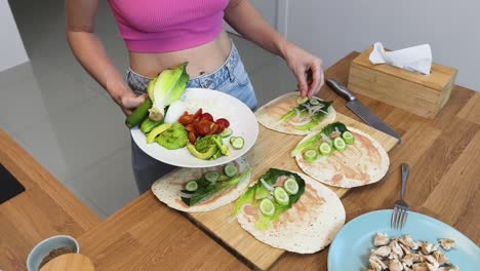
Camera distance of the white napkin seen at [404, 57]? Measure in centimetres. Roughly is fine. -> That's 154 centimetres.
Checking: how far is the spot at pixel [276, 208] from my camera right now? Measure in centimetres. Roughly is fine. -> Depth: 127 centimetres.
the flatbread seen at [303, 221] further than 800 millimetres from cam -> yes
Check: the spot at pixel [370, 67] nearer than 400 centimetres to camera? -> yes
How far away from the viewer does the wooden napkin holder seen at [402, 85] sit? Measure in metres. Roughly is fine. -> 1.53 metres.
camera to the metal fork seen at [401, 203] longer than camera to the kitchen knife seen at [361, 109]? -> no
